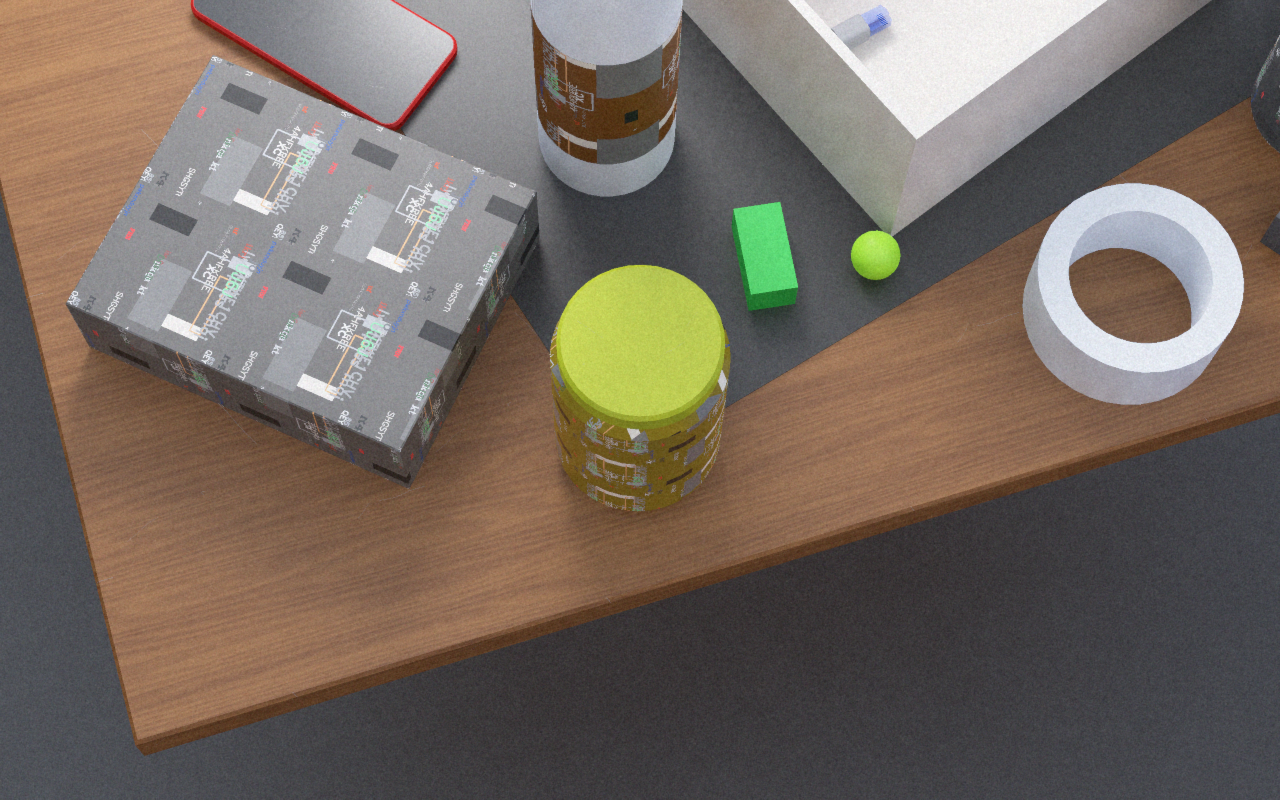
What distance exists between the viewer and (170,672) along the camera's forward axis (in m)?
1.199

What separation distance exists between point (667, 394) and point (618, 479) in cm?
8.6

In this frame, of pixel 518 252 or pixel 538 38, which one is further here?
pixel 518 252

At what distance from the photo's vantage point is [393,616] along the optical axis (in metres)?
1.211

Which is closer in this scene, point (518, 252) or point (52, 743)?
point (518, 252)

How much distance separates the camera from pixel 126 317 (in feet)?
3.940

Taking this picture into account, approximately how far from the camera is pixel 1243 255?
1288 mm

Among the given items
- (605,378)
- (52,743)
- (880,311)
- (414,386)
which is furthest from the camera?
(52,743)

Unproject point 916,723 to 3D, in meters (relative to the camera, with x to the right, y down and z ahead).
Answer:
(0.219, 0.256, 1.854)

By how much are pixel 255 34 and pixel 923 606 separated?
2.665 feet

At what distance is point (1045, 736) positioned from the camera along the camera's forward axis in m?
1.851

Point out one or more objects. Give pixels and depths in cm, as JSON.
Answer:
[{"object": "jar", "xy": [639, 387], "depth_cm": 111.1}, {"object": "box", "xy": [308, 269], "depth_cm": 121.1}]

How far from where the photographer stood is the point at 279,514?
122.9 cm

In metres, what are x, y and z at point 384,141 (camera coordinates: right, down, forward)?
(-0.135, -0.137, 1.238)

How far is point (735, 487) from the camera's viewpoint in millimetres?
1238

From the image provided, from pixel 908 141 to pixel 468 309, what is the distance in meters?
0.240

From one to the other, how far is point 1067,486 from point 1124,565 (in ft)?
0.260

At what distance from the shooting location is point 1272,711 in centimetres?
186.1
